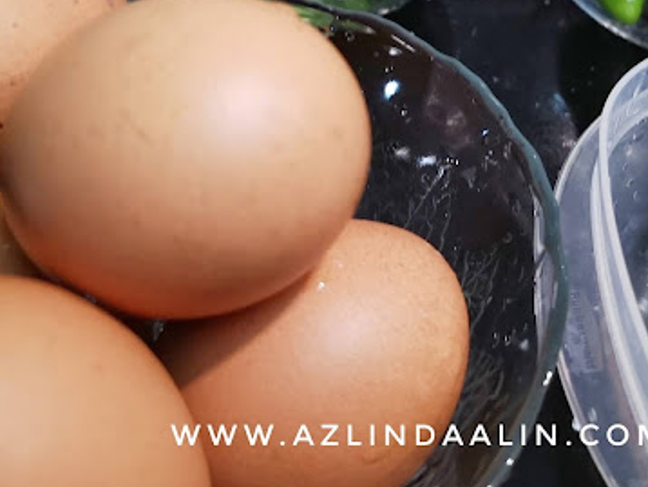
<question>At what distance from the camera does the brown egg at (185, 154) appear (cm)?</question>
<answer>21.7</answer>
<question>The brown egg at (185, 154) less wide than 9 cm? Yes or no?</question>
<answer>yes</answer>
